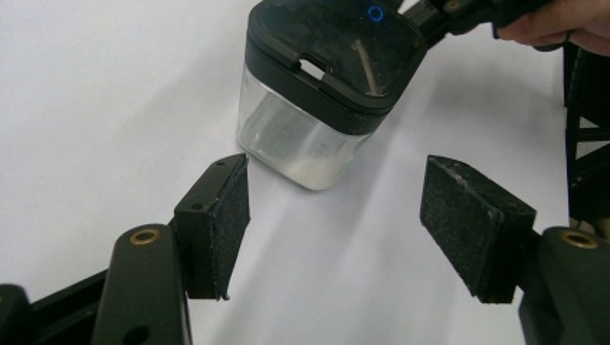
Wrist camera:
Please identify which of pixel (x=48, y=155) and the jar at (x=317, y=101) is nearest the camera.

The jar at (x=317, y=101) is the nearer one.

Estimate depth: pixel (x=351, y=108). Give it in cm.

Maybe 13.2 centimeters.

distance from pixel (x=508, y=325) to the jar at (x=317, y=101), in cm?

About 17.8 centimeters.

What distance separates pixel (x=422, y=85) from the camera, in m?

Close to 0.265 meters.

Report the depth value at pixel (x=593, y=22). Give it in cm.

Estimated at 18.0 centimeters.

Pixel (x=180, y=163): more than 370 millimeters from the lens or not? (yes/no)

No.

